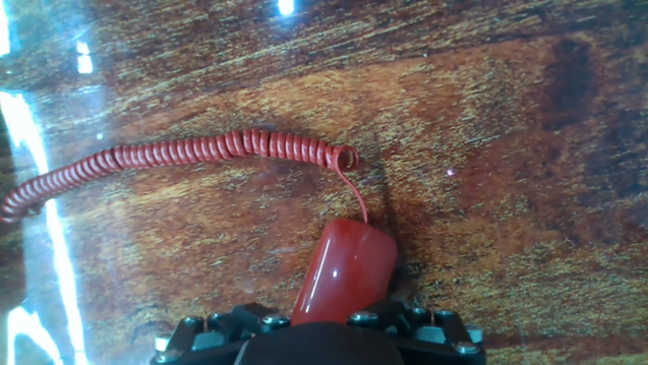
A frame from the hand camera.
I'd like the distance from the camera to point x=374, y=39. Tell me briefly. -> Its depth is about 0.277 m.
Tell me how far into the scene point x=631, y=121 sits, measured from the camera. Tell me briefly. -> That's 0.262 m.
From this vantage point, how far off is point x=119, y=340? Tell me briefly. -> About 0.309 m from the camera.
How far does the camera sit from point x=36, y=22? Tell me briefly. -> 0.305 m, roughly.
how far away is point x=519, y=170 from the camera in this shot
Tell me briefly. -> 0.271 m.
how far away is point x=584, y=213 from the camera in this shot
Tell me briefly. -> I'd say 0.267 m.
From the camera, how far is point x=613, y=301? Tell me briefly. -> Its depth is about 0.268 m.
